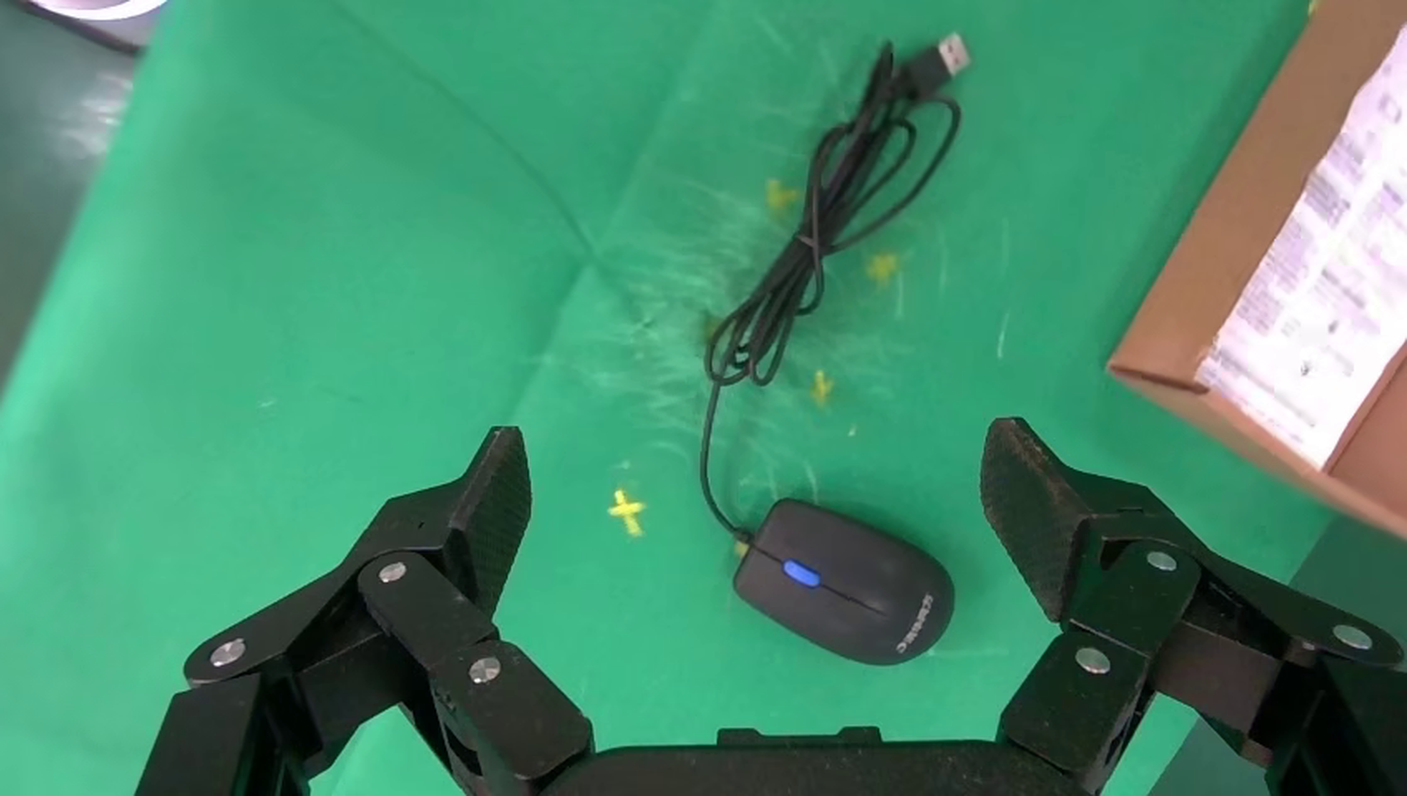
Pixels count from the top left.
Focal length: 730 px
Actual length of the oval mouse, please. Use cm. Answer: Roughly 10.4 centimeters
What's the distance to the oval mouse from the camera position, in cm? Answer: Roughly 30.8 centimeters
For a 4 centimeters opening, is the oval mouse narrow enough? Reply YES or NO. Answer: NO
